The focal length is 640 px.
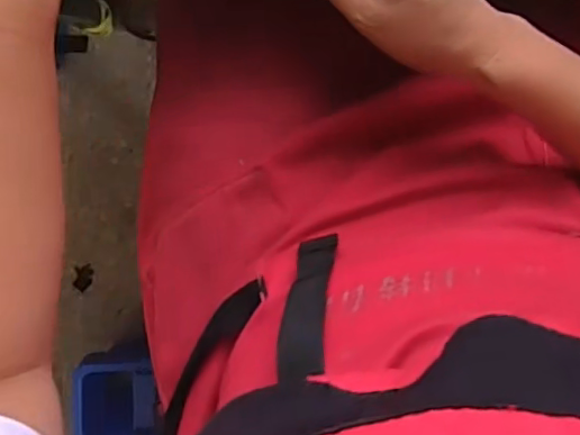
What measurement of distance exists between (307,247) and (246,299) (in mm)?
47

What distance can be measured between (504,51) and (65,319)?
3.330 feet

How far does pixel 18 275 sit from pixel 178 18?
0.744 feet

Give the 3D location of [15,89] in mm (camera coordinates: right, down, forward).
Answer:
(-125, -60, 292)

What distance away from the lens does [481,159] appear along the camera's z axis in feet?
1.31

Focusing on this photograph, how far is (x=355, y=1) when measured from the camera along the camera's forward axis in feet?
1.06

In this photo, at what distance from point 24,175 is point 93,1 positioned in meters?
0.64

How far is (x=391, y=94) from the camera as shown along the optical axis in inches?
16.47

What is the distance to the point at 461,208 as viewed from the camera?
0.37m

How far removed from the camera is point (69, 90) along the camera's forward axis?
110.5cm

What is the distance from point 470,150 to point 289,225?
127mm

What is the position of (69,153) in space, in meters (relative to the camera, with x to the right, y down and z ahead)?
(-0.384, -0.118, 1.133)

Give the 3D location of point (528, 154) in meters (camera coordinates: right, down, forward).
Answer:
(0.166, -0.044, 0.430)

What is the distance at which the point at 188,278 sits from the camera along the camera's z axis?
1.463 feet

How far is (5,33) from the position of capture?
280mm

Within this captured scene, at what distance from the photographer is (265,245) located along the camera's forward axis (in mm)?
416

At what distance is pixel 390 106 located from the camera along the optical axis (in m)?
0.42
